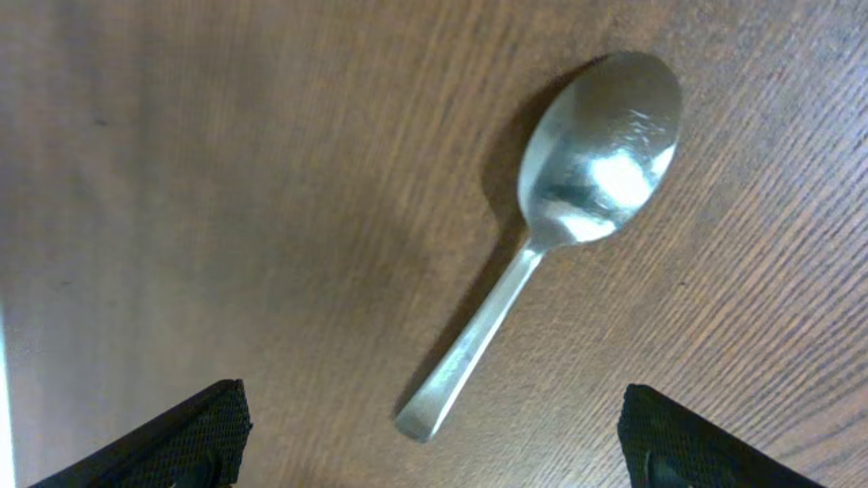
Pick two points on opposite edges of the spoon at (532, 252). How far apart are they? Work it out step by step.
True span ≈ 19.0 cm
Opposite edges: (409, 437), (660, 61)
Span in the image = sqrt((660 - 409)^2 + (437 - 61)^2) = 452 px
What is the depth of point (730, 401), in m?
0.165
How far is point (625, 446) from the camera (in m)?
0.092
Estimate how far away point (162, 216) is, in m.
0.219
